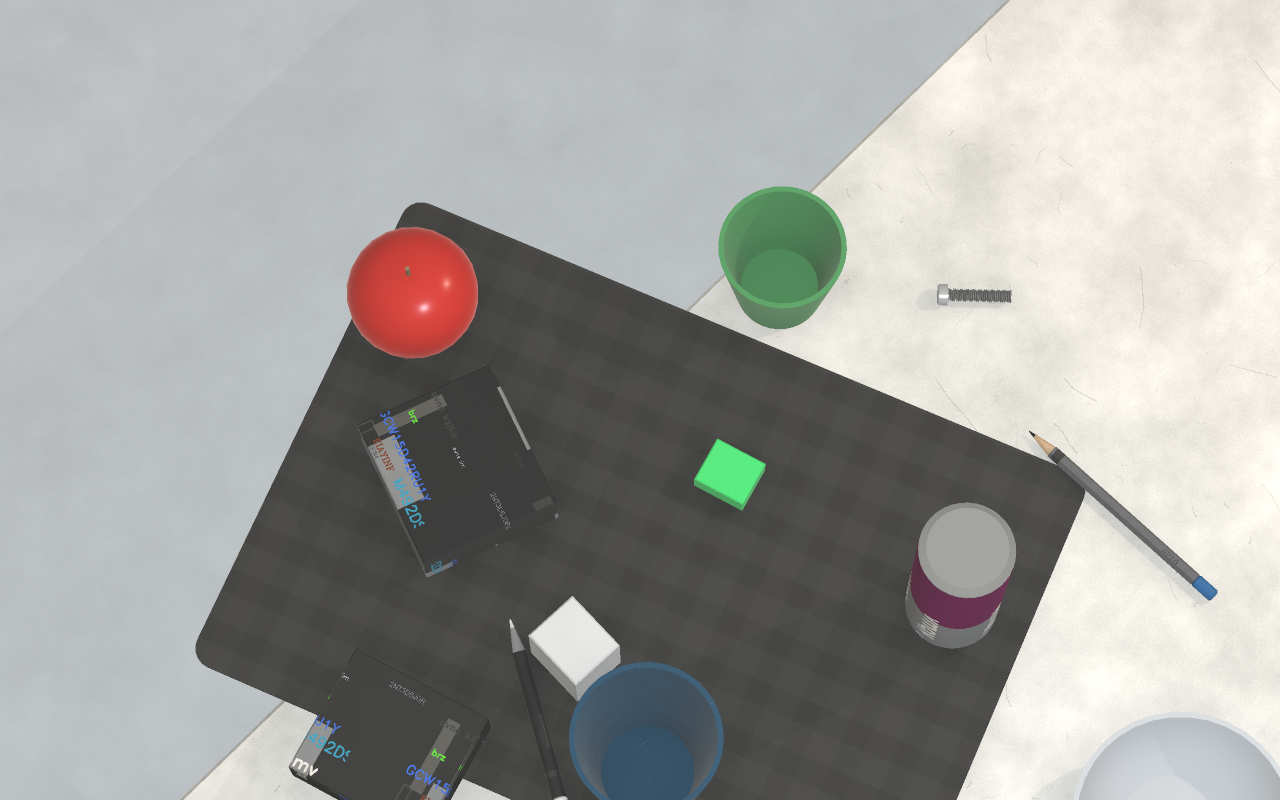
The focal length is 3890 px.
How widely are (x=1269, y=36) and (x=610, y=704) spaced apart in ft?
1.90

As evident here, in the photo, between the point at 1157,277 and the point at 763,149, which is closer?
the point at 1157,277

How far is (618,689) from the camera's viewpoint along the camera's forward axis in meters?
2.14

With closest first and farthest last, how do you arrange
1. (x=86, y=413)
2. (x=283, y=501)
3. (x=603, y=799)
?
(x=603, y=799) < (x=283, y=501) < (x=86, y=413)

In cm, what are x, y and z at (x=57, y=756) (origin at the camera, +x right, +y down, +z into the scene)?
(-45.1, 27.6, 301.2)

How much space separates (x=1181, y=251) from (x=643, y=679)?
1.402 feet

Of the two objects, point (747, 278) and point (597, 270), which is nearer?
point (747, 278)

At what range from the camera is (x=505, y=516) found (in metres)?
2.21

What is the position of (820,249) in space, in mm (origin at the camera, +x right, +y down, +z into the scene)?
(105, -87, 2259)

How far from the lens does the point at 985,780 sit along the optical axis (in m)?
2.20

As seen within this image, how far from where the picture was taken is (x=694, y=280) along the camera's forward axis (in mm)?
3115

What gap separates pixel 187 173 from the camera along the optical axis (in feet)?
10.31

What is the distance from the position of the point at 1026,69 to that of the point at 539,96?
2.938 ft

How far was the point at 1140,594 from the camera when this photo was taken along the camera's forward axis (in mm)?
2232

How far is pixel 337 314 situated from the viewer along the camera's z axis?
10.202 feet

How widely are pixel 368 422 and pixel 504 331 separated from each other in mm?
106

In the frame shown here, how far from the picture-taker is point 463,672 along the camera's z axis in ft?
7.29
